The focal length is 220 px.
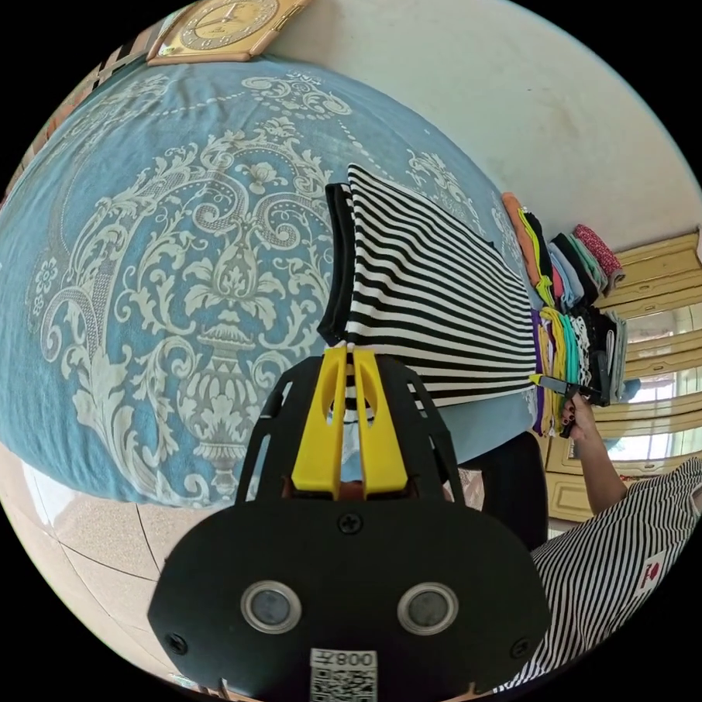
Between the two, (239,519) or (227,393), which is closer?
(239,519)

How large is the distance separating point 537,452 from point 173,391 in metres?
0.849

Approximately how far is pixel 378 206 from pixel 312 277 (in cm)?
17.4

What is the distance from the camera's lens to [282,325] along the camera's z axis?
22.3 centimetres

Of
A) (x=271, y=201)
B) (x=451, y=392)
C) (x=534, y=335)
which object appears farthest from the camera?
(x=534, y=335)

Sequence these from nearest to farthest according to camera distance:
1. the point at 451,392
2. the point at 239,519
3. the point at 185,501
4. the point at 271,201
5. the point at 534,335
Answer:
the point at 239,519
the point at 185,501
the point at 271,201
the point at 451,392
the point at 534,335

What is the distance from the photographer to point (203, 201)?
7.46 inches

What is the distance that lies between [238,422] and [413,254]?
339 millimetres

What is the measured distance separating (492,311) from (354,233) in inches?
15.09

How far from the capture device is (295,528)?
4.4cm

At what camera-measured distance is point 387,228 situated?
0.304 m

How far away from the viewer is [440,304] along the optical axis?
34.7 cm

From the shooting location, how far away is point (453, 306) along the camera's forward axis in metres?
0.367

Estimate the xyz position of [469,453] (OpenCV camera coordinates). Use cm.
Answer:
(23.4, 20.1, 36.4)

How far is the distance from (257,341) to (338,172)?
315 millimetres

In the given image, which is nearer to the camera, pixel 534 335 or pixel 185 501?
pixel 185 501

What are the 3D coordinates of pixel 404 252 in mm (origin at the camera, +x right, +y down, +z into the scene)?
(82, -154, 315)

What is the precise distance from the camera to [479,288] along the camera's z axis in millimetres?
430

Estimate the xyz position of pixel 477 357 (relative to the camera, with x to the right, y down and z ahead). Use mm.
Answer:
(252, 11, 391)

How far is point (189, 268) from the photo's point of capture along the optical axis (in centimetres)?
18.0

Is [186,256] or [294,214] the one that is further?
[294,214]

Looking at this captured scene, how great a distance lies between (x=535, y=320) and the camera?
0.651 metres

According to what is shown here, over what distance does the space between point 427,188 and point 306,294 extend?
0.447 m
